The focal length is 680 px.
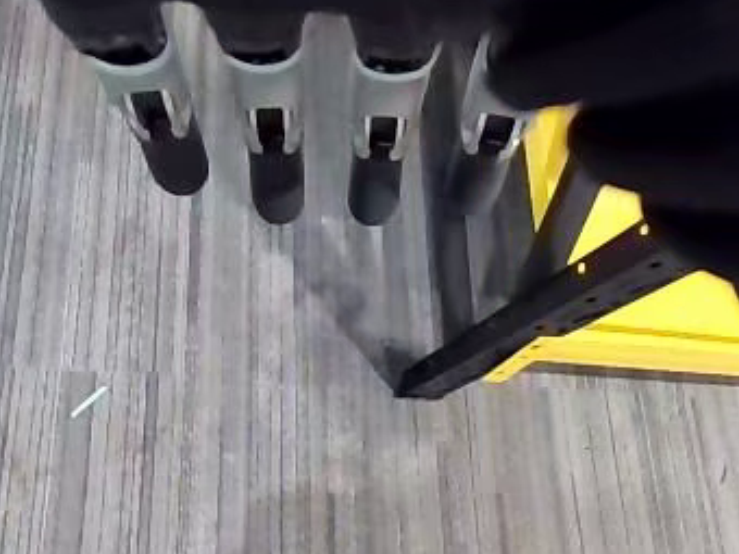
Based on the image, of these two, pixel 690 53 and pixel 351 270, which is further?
pixel 351 270

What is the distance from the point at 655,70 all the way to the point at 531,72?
0.040 feet

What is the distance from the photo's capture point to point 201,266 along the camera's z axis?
0.653 m

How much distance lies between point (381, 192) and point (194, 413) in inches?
17.91

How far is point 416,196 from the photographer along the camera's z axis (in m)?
0.772

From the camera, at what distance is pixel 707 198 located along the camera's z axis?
0.076 meters

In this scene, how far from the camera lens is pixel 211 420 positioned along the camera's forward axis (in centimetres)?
60.0

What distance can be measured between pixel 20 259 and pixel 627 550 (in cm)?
66.6

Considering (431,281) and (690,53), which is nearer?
(690,53)

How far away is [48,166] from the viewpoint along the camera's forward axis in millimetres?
638

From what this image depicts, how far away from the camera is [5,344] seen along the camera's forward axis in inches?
22.32

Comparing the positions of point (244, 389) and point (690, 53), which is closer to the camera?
point (690, 53)

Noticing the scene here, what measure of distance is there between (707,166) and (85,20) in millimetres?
81

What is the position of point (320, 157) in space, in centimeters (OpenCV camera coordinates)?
(-5.4, -13.0, 75.4)

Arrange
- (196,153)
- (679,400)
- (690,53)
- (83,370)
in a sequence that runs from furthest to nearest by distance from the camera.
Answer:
1. (679,400)
2. (83,370)
3. (196,153)
4. (690,53)

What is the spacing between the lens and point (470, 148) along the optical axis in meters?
0.184

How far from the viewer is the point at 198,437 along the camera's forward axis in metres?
0.591

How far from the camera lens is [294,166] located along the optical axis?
7.44 inches

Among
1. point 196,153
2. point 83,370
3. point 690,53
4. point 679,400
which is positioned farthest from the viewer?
point 679,400

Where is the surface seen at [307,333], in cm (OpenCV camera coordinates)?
(-6.1, 5.8, 66.4)

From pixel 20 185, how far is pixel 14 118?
0.239ft

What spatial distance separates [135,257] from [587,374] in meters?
0.498

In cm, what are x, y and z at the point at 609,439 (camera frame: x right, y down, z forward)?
(26.1, 18.0, 73.6)
